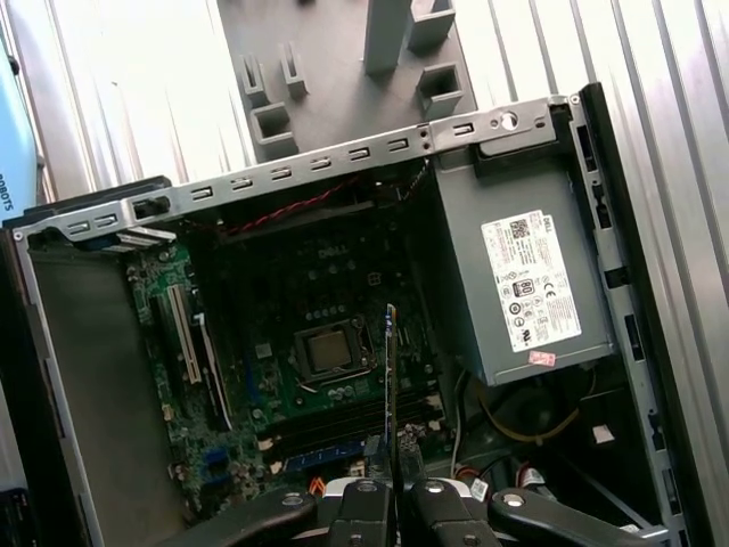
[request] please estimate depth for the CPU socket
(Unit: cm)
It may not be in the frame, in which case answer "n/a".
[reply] approx. 39.7 centimeters
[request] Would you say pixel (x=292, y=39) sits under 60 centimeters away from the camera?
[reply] yes
